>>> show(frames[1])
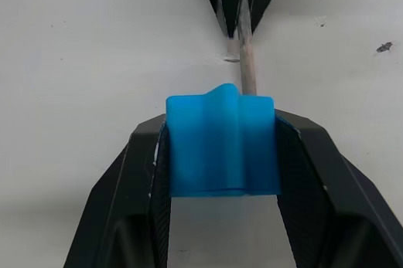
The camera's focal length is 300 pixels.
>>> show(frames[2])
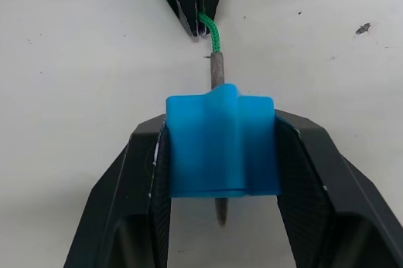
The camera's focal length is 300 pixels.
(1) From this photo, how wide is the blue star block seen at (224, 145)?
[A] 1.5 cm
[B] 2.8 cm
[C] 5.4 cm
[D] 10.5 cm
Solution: B
